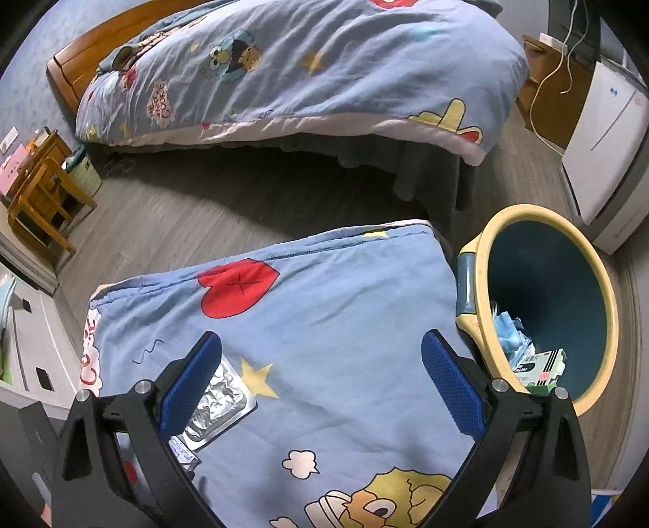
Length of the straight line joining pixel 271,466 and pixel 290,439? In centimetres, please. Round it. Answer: They're about 4 centimetres apart.
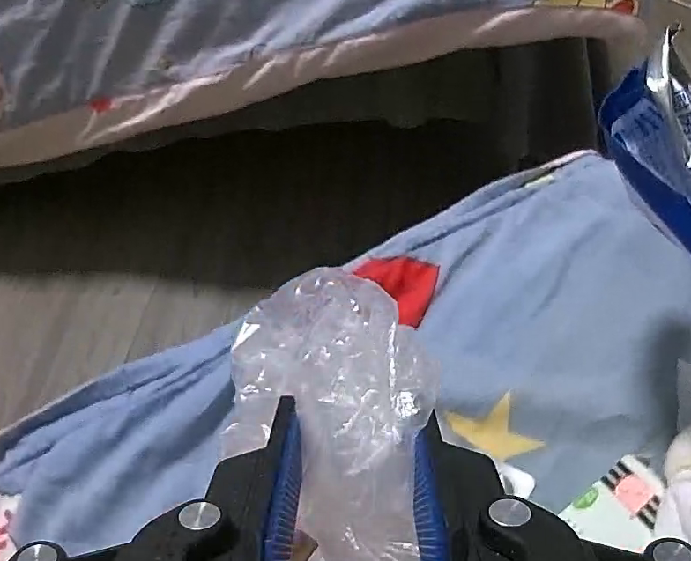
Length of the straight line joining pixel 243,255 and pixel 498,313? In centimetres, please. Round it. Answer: They're about 46 centimetres apart.
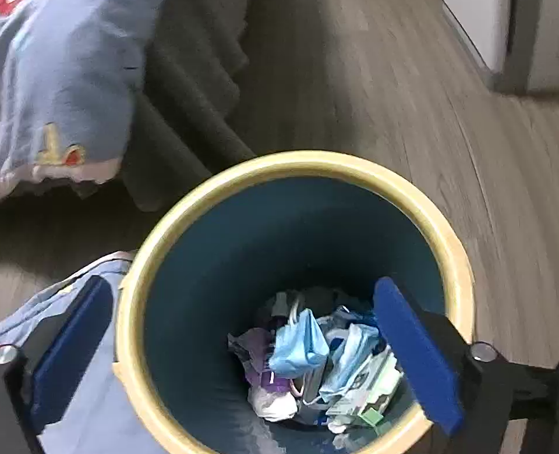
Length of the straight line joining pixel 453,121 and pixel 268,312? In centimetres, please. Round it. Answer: They're about 48 centimetres apart.
